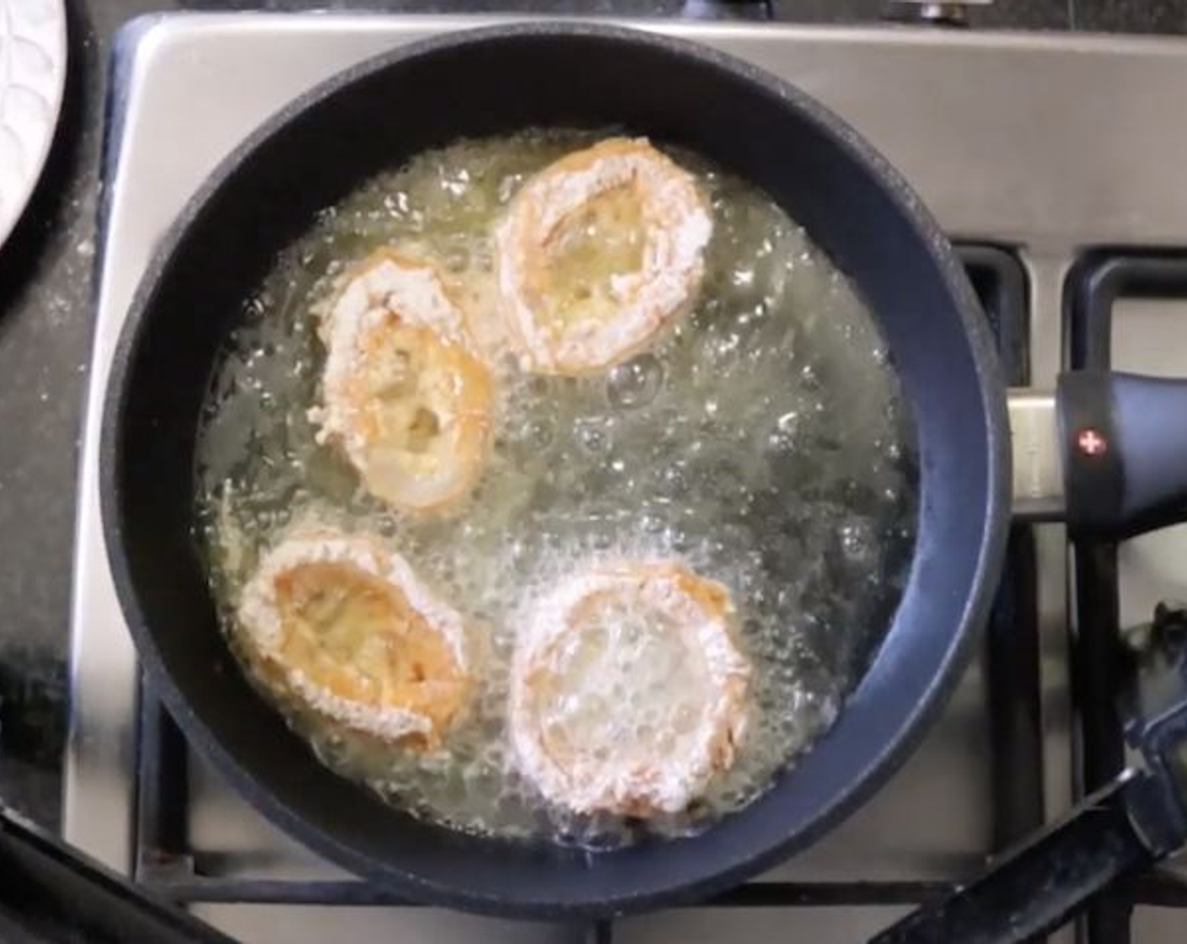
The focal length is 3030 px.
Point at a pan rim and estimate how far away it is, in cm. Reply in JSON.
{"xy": [869, 769], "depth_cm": 81.3}
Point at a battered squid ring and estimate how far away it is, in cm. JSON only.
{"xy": [593, 683], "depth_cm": 87.7}
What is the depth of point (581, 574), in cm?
87.7
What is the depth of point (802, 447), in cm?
89.2
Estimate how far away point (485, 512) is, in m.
0.885
